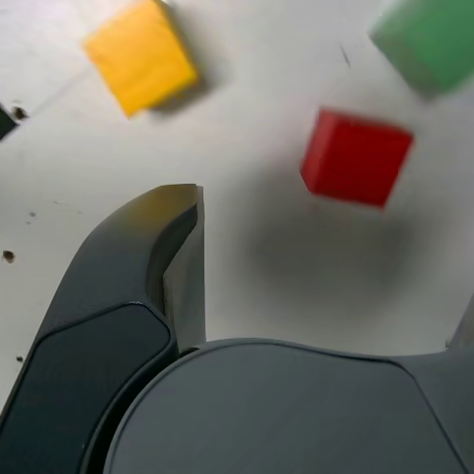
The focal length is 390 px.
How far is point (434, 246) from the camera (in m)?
0.242
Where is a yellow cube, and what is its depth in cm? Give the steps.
Location: (136, 51)
Endpoints: (104, 78), (176, 36)
Apparent size = √((176 − 104)² + (78 − 36)²) = 83 px
Physical size ≈ 3.9 cm
Depth = focal length × physical size ÷ apparent size = 390 × 3.9 ÷ 83 = 18.3 cm
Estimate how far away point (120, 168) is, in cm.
24.3
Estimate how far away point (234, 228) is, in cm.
25.1
